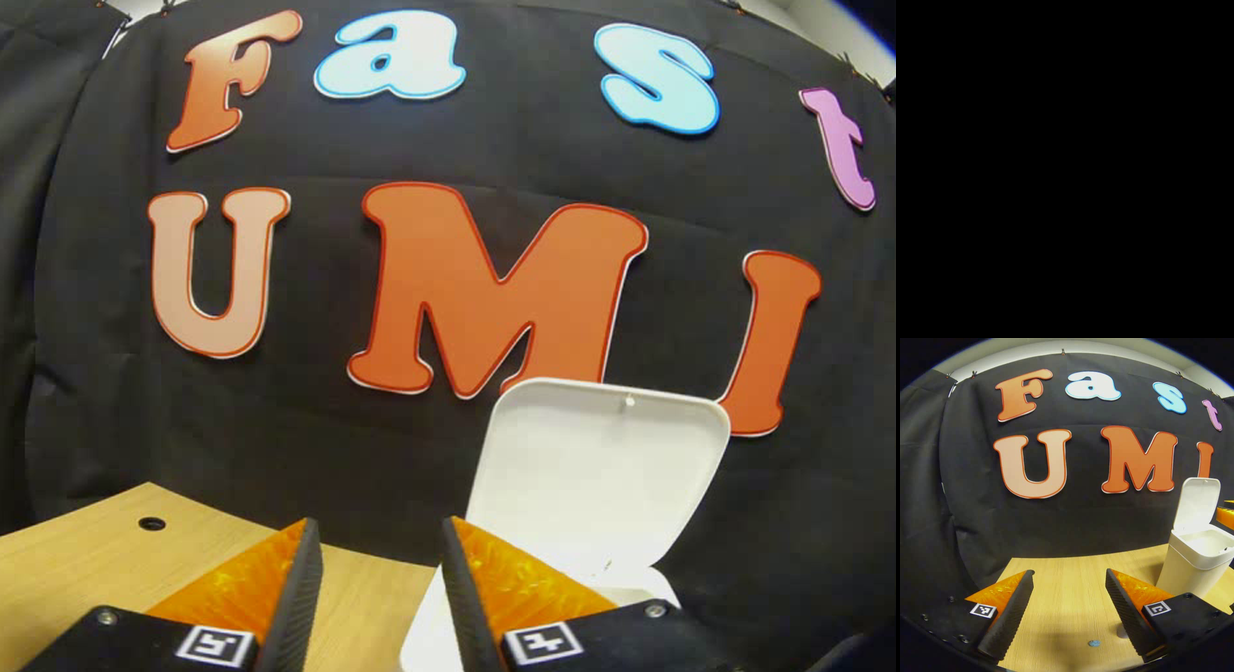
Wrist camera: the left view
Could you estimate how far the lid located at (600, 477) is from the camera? Looks like 0.307 metres.
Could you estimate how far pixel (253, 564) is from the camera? Looks like 0.098 metres.
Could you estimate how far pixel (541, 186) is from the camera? Looks like 0.510 metres.
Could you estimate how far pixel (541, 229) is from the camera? Looks like 0.512 metres.
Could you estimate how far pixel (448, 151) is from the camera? Looks like 0.521 metres.
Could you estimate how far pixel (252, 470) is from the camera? Looks like 0.665 metres.
